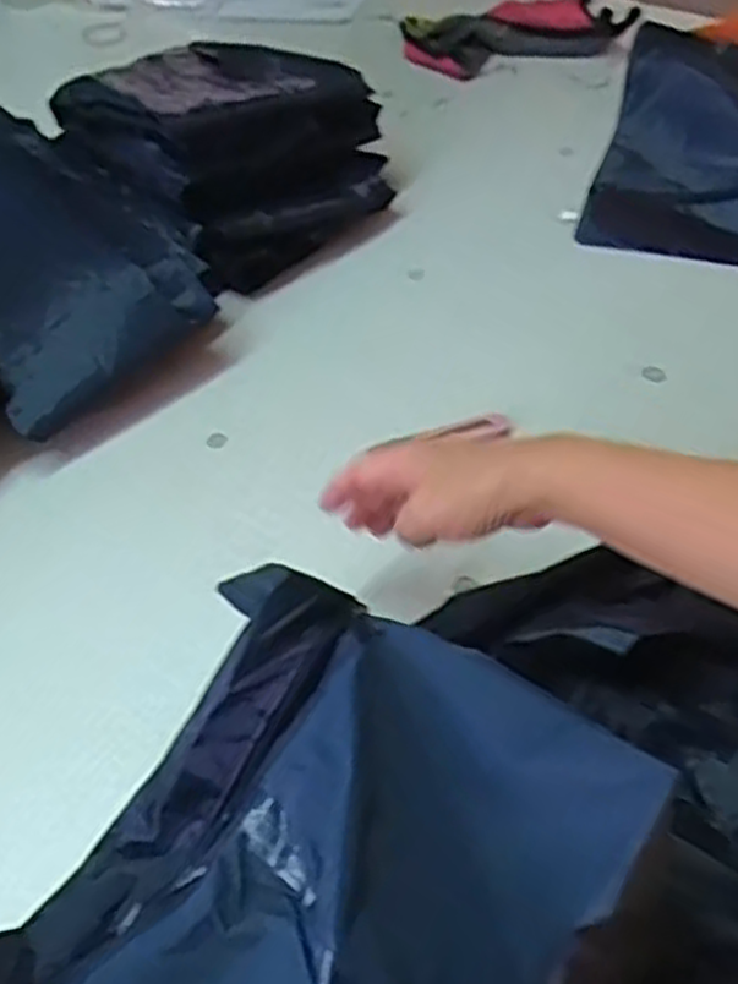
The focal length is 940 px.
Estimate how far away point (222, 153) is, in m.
0.803
